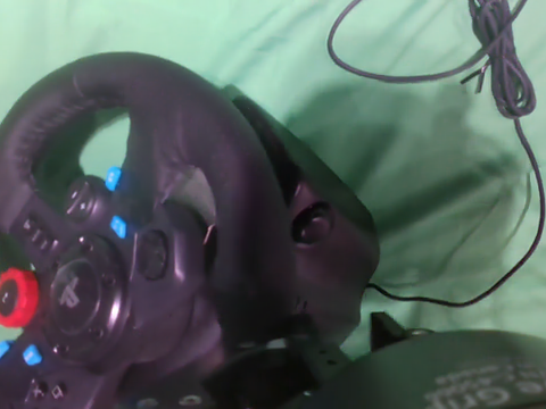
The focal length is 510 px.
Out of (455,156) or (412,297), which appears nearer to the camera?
(455,156)

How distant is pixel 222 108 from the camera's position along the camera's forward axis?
0.811ft

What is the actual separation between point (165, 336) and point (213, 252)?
53 mm

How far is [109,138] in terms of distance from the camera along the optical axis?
0.412 metres

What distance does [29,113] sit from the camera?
32.2cm

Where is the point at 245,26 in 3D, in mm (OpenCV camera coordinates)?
(-21, -135, 392)

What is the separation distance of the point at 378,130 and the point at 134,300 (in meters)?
0.254

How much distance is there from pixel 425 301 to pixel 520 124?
181 millimetres

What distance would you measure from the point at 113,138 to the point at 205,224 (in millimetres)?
186

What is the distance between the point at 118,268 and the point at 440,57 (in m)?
0.299

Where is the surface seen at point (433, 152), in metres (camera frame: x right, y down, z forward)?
(0.137, -0.044, 0.445)

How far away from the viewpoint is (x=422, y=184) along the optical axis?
0.455 m

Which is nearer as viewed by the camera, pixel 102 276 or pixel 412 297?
pixel 102 276

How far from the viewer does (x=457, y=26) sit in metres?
0.409

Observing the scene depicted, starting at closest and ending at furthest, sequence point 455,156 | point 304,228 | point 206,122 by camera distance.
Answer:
1. point 206,122
2. point 304,228
3. point 455,156

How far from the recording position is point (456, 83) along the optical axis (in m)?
0.425

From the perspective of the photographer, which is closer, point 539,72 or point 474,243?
point 539,72

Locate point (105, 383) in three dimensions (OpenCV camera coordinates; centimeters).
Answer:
(-9.2, 9.8, 28.0)

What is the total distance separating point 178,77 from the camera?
261 millimetres

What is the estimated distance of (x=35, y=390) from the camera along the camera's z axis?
0.294 meters

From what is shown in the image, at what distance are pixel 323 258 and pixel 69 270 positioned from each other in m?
0.160

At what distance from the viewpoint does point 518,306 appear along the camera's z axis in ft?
1.673

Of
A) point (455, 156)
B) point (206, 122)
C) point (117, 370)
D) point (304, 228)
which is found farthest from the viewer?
point (455, 156)
